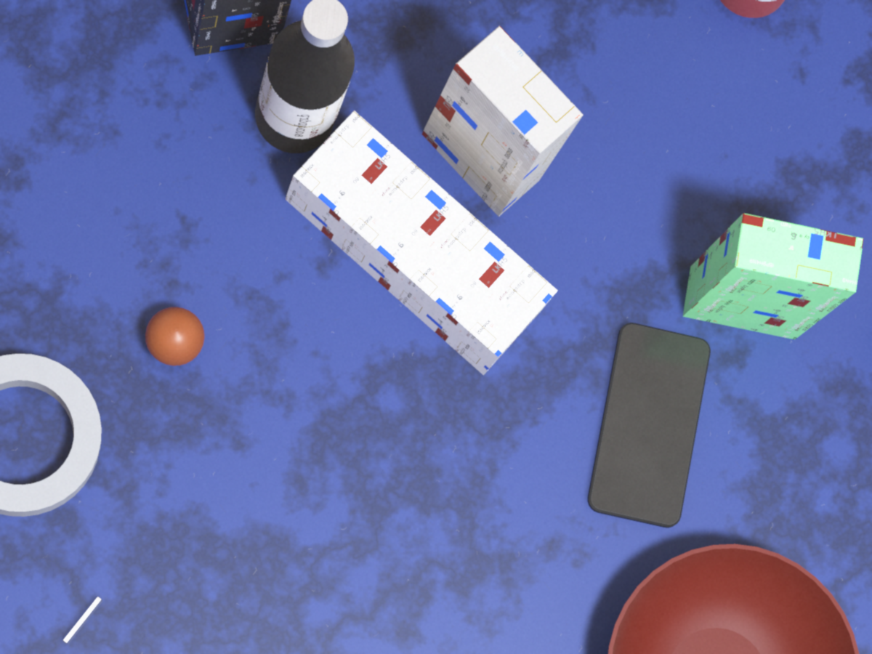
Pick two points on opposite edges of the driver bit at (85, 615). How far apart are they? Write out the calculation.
Actual size ≈ 3.9 cm
Edges: (64, 642), (99, 598)
Size in the image = √((99 - 64)² + (642 - 598)²) = 56 px
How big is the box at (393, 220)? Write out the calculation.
Actual size ≈ 19.8 cm
Edges: (316, 151), (520, 333)
Size in the image = √((520 - 316)² + (333 - 151)²) = 273 px
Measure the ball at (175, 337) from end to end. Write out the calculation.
Actual size ≈ 4.1 cm
Edges: (175, 307), (175, 365)
Size in the image = 365 - 307 = 58 px
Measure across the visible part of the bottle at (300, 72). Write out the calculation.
Actual size ≈ 5.8 cm
Edges: (266, 63), (347, 86)
Size in the image = √((347 - 266)² + (86 - 63)²) = 84 px
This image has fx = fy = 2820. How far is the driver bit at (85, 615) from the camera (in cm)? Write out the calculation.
Depth = focal length × actual size / size in the image = 2820 × 3.9 / 56 = 196.4 cm
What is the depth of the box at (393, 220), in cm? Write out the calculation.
Depth = focal length × actual size / size in the image = 2820 × 19.8 / 273 = 204.5 cm
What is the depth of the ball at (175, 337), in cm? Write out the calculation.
Depth = focal length × actual size / size in the image = 2820 × 4.1 / 58 = 199.3 cm
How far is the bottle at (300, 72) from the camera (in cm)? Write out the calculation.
Depth = focal length × actual size / size in the image = 2820 × 5.8 / 84 = 194.7 cm
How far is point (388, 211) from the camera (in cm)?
203.7
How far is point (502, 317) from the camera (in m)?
2.032
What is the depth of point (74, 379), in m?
2.026
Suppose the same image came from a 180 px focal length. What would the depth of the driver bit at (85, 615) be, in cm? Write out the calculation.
Depth = focal length × actual size / size in the image = 180 × 3.9 / 56 = 12.5 cm
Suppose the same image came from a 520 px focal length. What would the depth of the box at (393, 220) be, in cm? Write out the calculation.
Depth = focal length × actual size / size in the image = 520 × 19.8 / 273 = 37.7 cm
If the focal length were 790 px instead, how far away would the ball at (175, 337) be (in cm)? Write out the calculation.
Depth = focal length × actual size / size in the image = 790 × 4.1 / 58 = 55.8 cm
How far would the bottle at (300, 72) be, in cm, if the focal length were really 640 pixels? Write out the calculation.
Depth = focal length × actual size / size in the image = 640 × 5.8 / 84 = 44.2 cm
